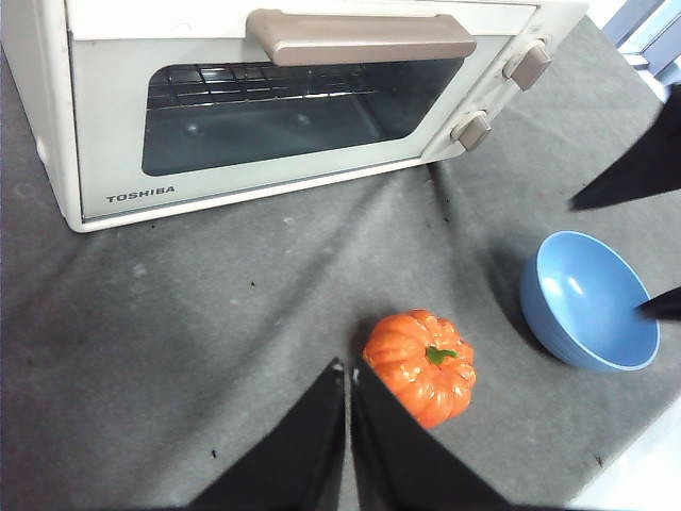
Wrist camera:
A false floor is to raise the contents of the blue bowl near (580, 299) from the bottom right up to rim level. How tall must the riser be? 0.055 m
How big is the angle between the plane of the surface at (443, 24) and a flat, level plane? 4 degrees
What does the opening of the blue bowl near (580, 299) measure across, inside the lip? 0.127 m
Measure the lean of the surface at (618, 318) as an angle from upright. 27 degrees
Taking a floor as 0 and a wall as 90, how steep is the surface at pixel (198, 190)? 90 degrees
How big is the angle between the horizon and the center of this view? 52 degrees
